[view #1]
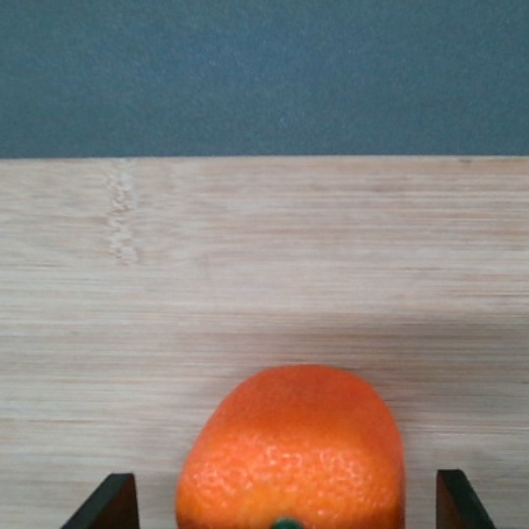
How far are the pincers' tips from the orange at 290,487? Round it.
0.04 m
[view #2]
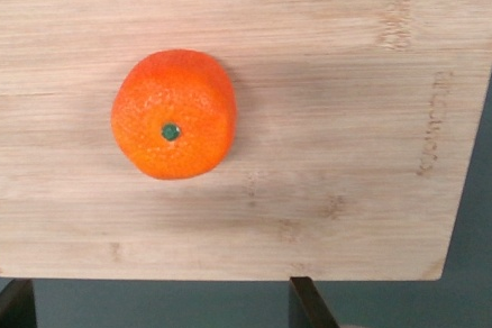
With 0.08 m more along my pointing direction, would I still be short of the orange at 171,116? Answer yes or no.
no
